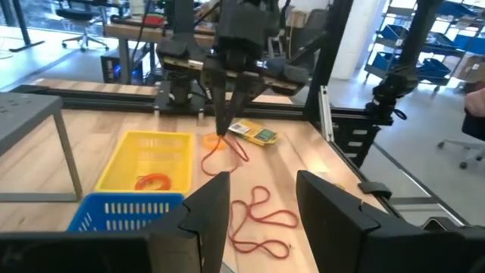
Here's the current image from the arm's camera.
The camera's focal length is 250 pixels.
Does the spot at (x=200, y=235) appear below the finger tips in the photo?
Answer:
yes
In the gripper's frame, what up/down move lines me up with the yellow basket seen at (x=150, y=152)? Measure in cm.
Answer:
down: 11.5 centimeters
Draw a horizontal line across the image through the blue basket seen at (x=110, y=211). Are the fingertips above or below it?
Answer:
above
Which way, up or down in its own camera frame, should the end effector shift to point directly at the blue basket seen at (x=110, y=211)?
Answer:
down
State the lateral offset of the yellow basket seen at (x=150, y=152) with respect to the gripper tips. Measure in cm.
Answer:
left: 17.8 centimeters
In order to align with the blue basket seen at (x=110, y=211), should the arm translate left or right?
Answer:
left
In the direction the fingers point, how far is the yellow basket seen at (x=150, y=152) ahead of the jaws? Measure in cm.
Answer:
roughly 30.4 centimeters
